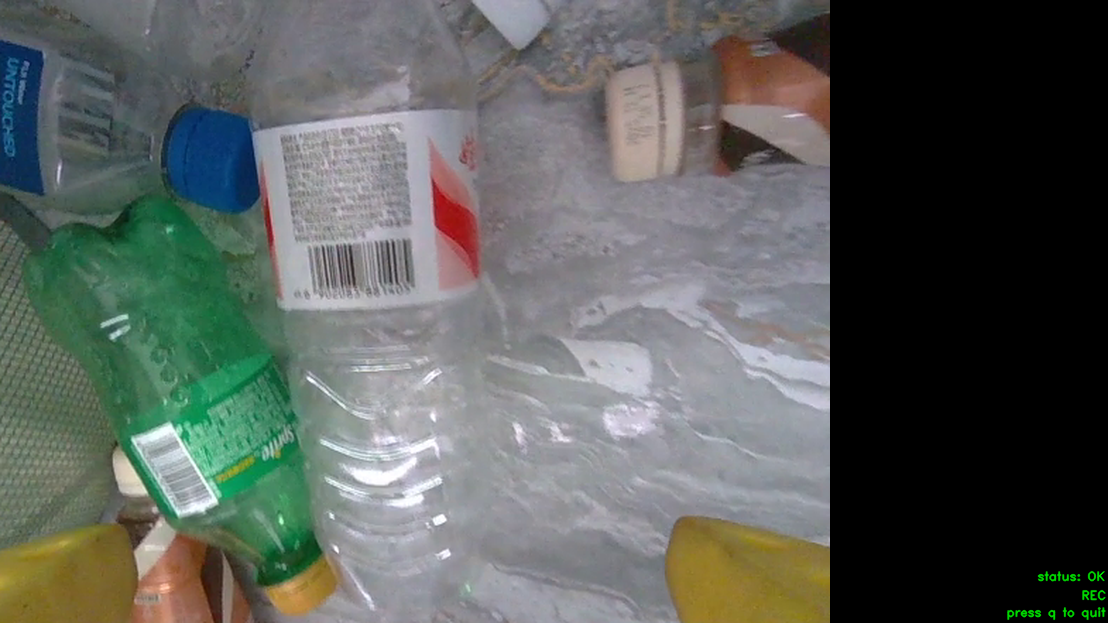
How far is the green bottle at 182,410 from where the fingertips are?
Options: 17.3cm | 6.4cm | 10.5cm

10.5cm

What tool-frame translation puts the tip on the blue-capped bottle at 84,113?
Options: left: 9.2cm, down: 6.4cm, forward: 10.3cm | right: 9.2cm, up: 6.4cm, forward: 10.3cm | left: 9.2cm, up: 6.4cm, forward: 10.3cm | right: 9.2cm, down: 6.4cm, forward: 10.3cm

left: 9.2cm, up: 6.4cm, forward: 10.3cm

